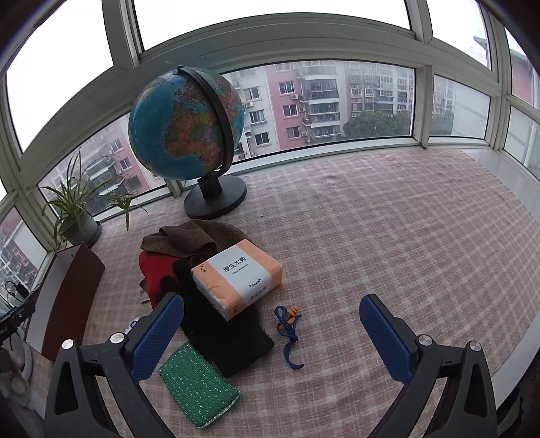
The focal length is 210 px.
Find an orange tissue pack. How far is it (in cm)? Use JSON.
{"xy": [236, 278], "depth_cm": 27.1}
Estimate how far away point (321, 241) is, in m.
0.367
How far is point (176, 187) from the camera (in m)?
0.566
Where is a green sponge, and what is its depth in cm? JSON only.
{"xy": [197, 386], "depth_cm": 20.5}
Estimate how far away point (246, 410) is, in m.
0.190
